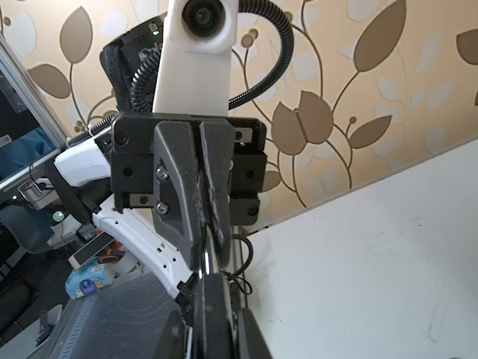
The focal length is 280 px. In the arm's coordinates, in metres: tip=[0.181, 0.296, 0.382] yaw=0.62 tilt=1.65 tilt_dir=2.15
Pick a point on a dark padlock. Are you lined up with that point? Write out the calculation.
Dark padlock: pixel (212, 312)
Spot straight below the gripper: (208, 325)
Gap right in the image ≈ 0.004 m
Gap up in the image ≈ -0.003 m
Image right, in the arm's axes = (cos(yaw), sin(yaw)) = (cos(0.62), sin(0.62)) = (0.814, 0.581)
Image up, in the arm's axes = (-sin(yaw), cos(yaw)) = (-0.581, 0.814)
Move = gap right × image right + gap up × image up = 0.004 × (0.814, 0.581) + (-0.003) × (-0.581, 0.814) = (0.005, 0.000) m
Goal = tip + move = (0.181, 0.296) + (0.005, 0.000) = (0.186, 0.296) m
Distance to move = √(0.005² + 0.000²) = 0.005 m
Lined up (within 0.02 m)? 0.005 < 0.02, so yes
